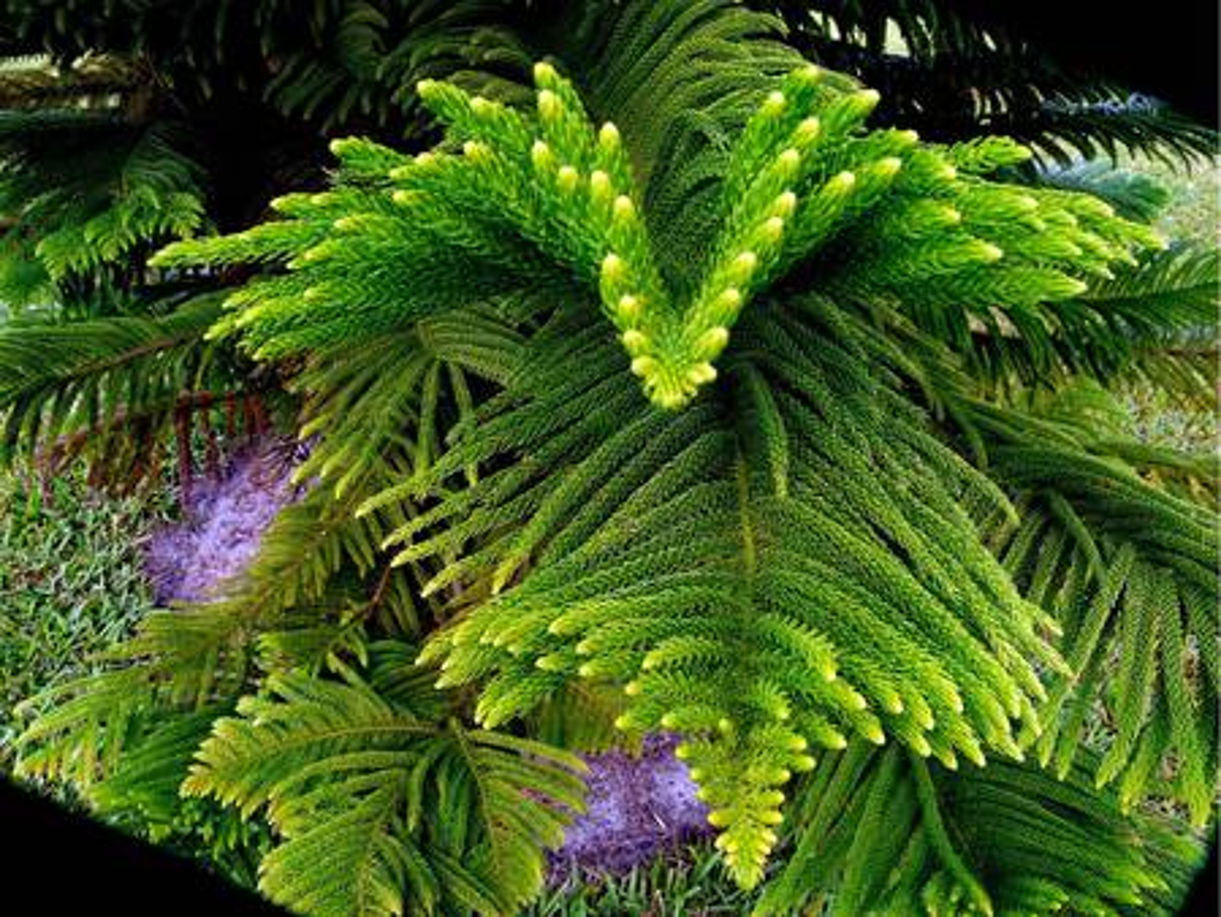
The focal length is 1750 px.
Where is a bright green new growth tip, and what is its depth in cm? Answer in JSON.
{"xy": [609, 226], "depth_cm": 86.7}
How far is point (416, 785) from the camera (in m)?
1.256
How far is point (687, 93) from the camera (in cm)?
113.4
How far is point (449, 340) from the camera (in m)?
1.287
